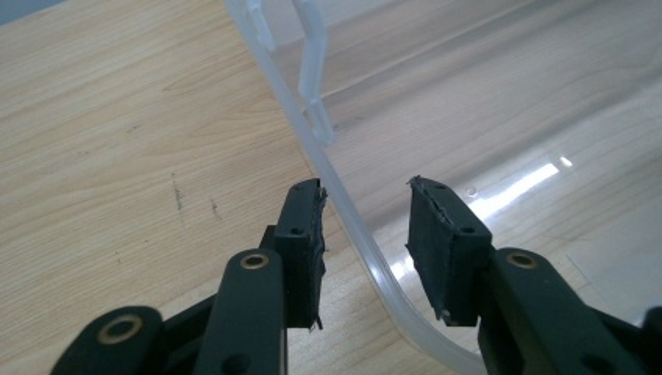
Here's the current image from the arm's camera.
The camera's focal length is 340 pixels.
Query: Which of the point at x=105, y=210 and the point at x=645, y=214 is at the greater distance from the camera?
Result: The point at x=105, y=210 is deeper.
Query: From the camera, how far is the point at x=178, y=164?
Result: Looks like 9.0 inches.
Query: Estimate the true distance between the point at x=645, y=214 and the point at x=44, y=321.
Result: Straight line: 13.1 inches.
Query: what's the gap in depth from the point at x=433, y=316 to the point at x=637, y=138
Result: It's 1.1 inches deeper.
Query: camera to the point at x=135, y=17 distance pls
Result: 12.2 inches or so.
